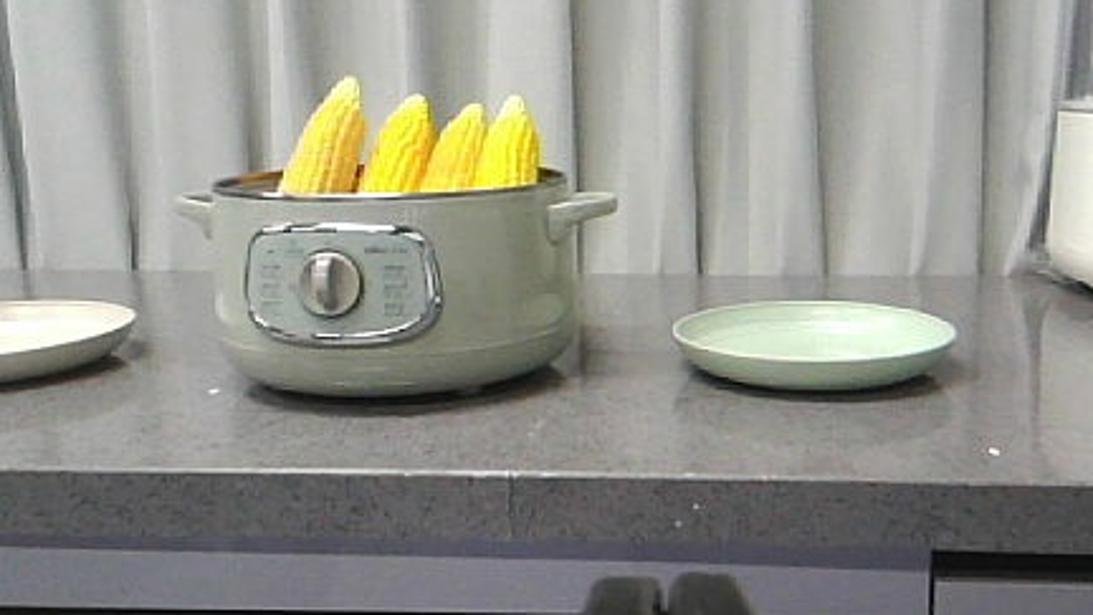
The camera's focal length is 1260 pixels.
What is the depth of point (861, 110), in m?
1.245
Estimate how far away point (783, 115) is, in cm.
122.5
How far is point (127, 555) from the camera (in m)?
0.698
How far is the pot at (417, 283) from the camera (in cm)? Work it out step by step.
Physical size: about 22.7 cm
Edges: (216, 285), (576, 282)
Size in the image = sqrt((576 - 216)^2 + (285 - 282)^2) = 360 px
Distance from the camera = focal length * physical size / size in the image = 1260 * 22.7 / 360 = 79.5 cm
